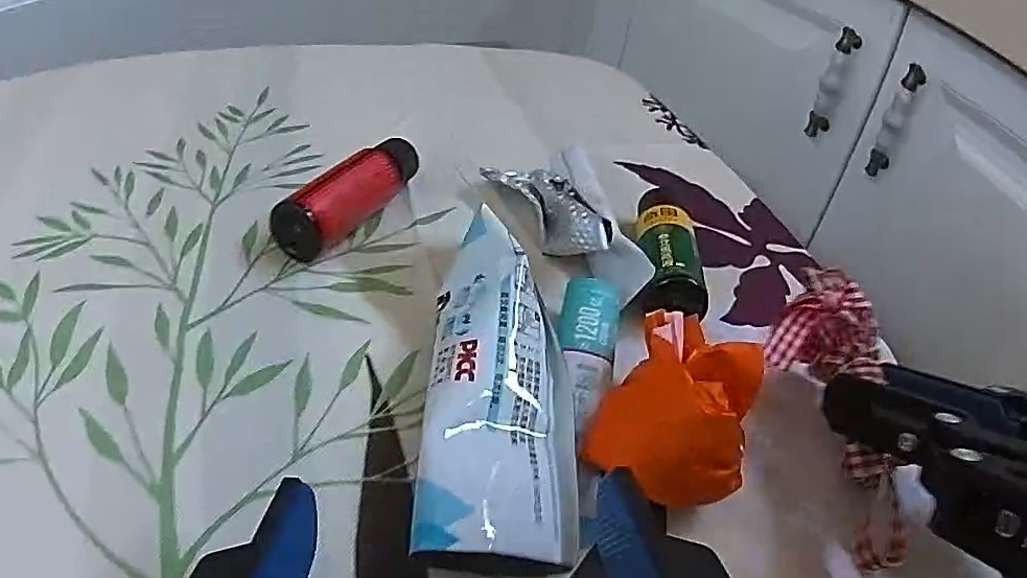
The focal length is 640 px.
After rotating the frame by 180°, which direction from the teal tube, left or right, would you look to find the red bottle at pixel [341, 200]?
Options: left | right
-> right
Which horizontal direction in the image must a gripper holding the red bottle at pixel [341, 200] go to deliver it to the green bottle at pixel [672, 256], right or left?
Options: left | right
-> right
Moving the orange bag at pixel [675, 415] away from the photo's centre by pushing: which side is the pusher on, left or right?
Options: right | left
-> left
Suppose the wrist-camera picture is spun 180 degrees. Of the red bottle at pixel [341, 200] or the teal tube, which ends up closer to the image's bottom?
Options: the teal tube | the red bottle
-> the red bottle
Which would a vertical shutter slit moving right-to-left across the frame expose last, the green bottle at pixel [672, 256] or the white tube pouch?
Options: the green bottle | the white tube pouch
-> the white tube pouch
